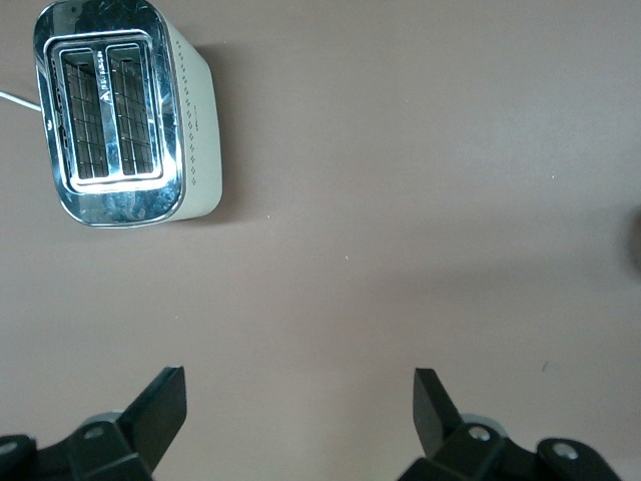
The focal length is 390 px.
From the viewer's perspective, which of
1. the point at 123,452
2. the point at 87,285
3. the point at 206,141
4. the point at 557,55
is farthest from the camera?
the point at 87,285

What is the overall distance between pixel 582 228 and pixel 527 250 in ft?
0.298

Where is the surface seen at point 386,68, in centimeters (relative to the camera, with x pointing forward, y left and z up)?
(58.3, -9.4, 26.6)

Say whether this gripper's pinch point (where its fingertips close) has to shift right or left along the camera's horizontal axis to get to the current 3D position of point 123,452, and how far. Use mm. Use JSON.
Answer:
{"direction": "left", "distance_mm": 42}

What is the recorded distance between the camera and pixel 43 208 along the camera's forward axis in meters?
0.620

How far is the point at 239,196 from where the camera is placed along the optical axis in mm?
611

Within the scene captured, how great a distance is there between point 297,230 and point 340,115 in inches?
7.42

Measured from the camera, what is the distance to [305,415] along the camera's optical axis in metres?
0.652

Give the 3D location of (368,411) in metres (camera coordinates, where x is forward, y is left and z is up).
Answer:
(0.649, -0.075, -0.279)

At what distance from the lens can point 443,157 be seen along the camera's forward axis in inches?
23.49

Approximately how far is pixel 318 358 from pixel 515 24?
59.5 centimetres

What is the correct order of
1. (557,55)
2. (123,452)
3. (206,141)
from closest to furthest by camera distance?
1. (123,452)
2. (206,141)
3. (557,55)

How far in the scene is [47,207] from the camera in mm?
620

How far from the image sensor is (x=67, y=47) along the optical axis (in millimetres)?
422

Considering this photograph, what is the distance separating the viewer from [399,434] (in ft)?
2.140

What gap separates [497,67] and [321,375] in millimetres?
554

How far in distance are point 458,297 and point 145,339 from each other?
518mm

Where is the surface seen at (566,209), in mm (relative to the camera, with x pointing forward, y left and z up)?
(601, -379, 54)

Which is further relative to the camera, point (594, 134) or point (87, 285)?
point (87, 285)

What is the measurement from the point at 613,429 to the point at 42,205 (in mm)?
1007

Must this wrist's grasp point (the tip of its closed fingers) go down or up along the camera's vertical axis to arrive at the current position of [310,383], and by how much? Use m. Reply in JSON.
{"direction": "down", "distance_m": 0.168}

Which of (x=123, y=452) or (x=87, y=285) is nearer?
(x=123, y=452)

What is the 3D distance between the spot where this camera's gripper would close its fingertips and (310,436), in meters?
0.558

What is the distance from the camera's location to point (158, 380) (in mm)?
135

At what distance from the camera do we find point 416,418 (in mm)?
155

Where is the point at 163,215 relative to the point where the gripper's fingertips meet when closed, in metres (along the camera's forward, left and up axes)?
(0.281, 0.173, 0.095)

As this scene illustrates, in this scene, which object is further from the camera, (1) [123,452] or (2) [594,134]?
(2) [594,134]
